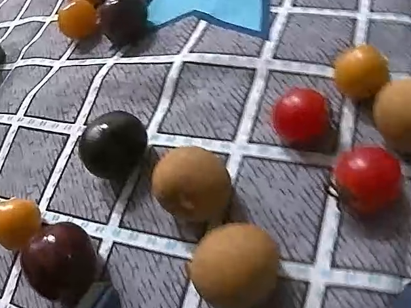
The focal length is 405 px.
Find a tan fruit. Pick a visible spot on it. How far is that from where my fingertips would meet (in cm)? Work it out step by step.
Where the fingertips would meet: at (261, 293), depth: about 12.9 cm
Tan fruit: at (233, 266), depth: about 11.2 cm
Ahead = object depth - fingertip depth = 11.2 - 12.9 = -1.7 cm
Right of the fingertips: about -0.8 cm
Down from the fingertips: about -1.3 cm
Straight-line distance = sqrt(ahead^2 + right^2 + down^2) = sqrt((-1.7)^2 + (-0.8)^2 + (-1.3)^2) = 2.3 cm
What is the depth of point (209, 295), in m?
0.114
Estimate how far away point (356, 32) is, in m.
0.176
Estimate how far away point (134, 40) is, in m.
0.195
